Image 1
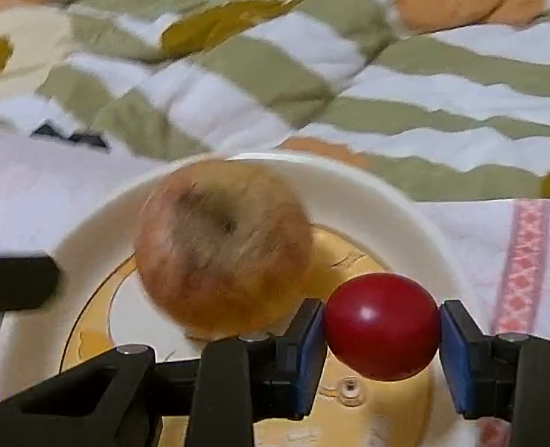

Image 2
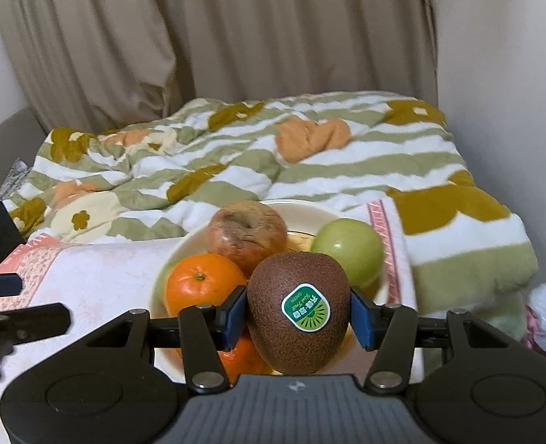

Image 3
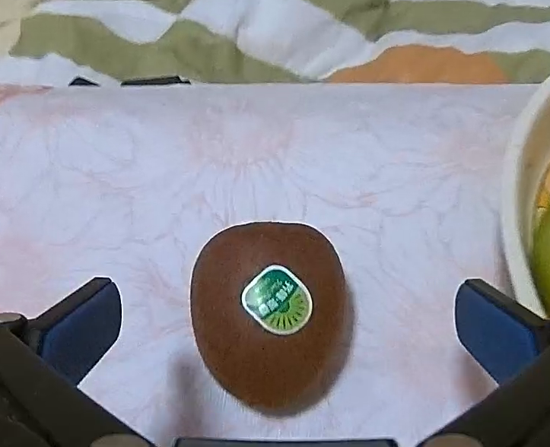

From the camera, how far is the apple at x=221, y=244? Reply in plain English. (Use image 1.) It's about 19.8 cm away.
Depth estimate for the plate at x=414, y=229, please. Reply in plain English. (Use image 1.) It's 22.5 cm away.
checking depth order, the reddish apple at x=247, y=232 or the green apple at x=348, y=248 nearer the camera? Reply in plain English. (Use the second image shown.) The green apple is closest.
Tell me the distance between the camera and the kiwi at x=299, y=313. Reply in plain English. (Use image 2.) 11.6 cm, roughly.
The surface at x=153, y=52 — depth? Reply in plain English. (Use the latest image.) Depth: 49.4 cm.
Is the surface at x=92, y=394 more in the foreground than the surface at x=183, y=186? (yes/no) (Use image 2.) yes
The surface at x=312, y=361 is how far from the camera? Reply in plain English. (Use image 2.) It's 11.8 cm away.
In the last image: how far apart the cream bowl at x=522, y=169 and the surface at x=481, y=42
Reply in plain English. That's roughly 34.6 cm.
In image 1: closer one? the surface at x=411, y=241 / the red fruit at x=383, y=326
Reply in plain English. The red fruit at x=383, y=326 is in front.
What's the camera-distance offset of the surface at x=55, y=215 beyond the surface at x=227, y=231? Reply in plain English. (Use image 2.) About 56.6 cm.
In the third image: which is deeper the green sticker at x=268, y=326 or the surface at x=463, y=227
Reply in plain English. The surface at x=463, y=227 is the farther one.
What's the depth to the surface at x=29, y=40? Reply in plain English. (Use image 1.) Its depth is about 78.0 cm.
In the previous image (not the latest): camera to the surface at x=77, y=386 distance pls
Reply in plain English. 4.8 cm.
